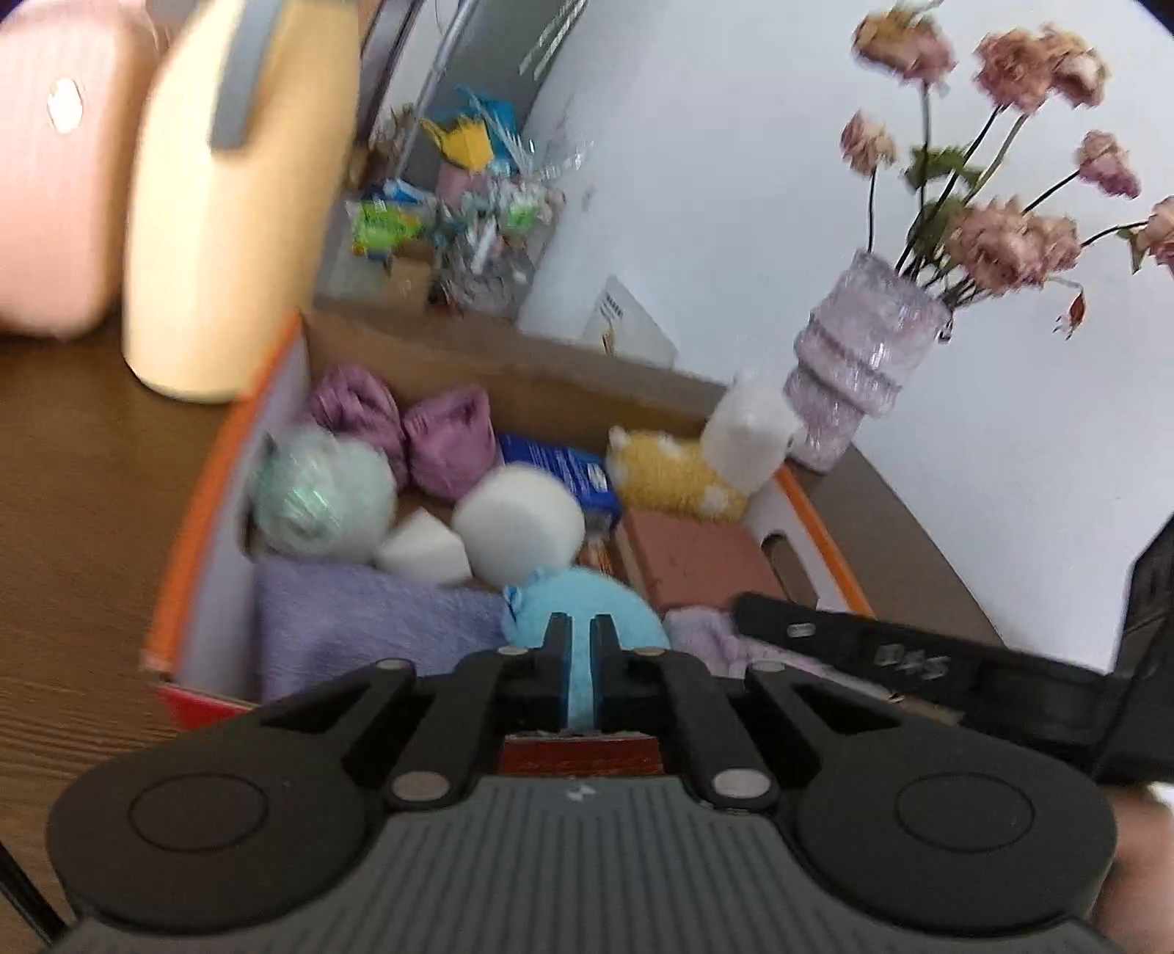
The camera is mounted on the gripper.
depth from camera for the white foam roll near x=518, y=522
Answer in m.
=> roughly 0.254 meters
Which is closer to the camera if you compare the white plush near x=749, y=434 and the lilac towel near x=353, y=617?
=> the lilac towel
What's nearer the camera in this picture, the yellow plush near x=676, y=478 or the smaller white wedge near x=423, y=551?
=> the smaller white wedge
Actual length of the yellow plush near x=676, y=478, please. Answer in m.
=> roughly 0.079 meters
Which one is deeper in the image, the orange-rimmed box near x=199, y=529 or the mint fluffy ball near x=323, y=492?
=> the mint fluffy ball
